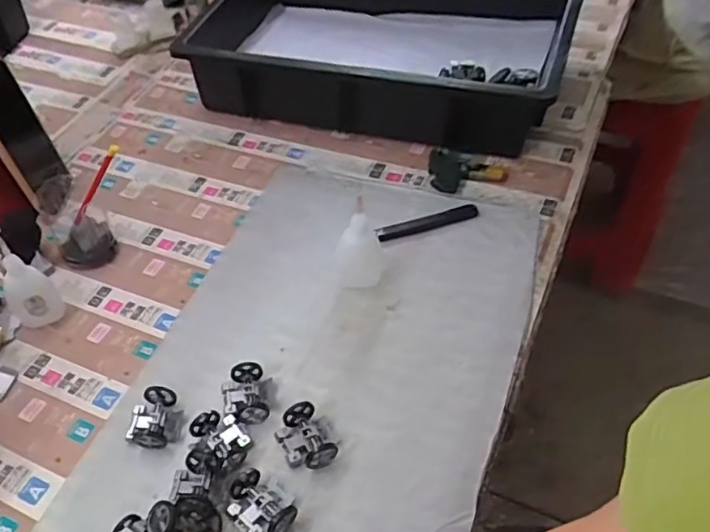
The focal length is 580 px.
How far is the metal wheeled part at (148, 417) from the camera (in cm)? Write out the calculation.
Edge pixels: (152, 385), (152, 449)
Physical size ≈ 5.4 cm
Size in the image = 449 − 385 = 64 px
Depth = focal length × physical size ÷ size in the image = 580 × 5.4 ÷ 64 = 48.9 cm
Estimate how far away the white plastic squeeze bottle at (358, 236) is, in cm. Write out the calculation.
Edge pixels: (358, 195), (374, 286)
Physical size ≈ 8.8 cm
Size in the image = √((374 − 358)² + (286 − 195)²) = 92 px
Depth = focal length × physical size ÷ size in the image = 580 × 8.8 ÷ 92 = 55.5 cm
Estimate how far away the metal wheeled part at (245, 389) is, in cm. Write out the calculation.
Edge pixels: (247, 361), (248, 424)
Physical size ≈ 5.4 cm
Size in the image = √((248 − 247)² + (424 − 361)²) = 63 px
Depth = focal length × physical size ÷ size in the image = 580 × 5.4 ÷ 63 = 49.7 cm
